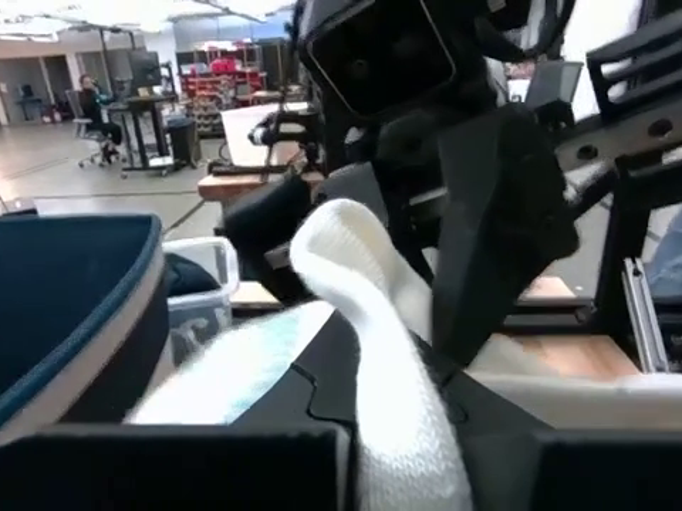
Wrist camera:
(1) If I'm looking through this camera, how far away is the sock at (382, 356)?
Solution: I'd say 8cm.
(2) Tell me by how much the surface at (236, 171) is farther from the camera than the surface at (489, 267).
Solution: Approximately 166cm.
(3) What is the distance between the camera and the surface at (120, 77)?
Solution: Estimated at 490cm.
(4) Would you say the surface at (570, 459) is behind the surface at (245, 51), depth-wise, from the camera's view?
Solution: no
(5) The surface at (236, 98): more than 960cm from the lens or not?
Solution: no
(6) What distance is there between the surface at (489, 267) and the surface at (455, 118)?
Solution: Approximately 6cm.
